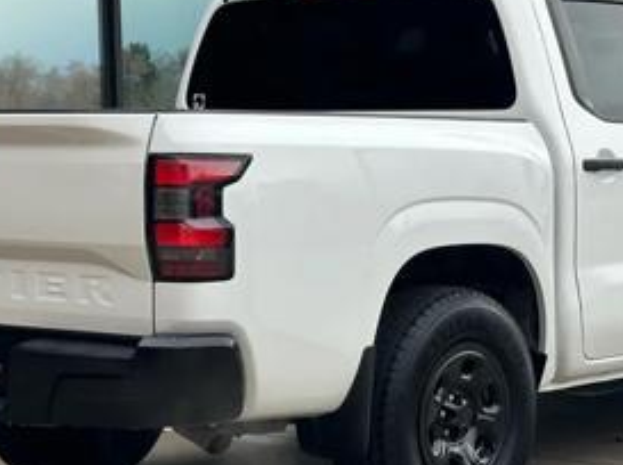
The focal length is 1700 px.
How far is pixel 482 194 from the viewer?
228 inches

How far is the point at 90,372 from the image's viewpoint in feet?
16.6

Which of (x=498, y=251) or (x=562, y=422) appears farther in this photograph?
(x=562, y=422)

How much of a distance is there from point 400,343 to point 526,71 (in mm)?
1302

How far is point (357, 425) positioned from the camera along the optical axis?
5411 millimetres

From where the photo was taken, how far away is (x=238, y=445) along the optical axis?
781 centimetres

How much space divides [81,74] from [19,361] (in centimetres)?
599

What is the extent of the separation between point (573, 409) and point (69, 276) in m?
3.96

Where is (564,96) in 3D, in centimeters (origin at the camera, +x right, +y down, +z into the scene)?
(95, -51, 630)

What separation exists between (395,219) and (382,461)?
0.78 meters

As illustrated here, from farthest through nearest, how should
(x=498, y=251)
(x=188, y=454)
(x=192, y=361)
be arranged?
(x=188, y=454), (x=498, y=251), (x=192, y=361)

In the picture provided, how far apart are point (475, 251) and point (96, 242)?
4.92ft

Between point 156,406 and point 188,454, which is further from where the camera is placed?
point 188,454

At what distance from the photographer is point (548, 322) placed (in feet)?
20.3

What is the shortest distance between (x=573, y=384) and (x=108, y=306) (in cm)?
208

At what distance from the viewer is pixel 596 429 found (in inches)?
313

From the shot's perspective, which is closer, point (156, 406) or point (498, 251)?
point (156, 406)

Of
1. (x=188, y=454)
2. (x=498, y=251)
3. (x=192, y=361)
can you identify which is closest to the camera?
(x=192, y=361)

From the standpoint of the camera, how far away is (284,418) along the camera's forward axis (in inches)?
208

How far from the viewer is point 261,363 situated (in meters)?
5.08

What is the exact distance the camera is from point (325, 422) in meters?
5.43

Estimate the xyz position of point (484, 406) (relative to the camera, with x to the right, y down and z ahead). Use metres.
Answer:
(0.61, 0.61, 5.92)

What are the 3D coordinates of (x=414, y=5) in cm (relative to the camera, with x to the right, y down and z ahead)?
(40, -89, 660)
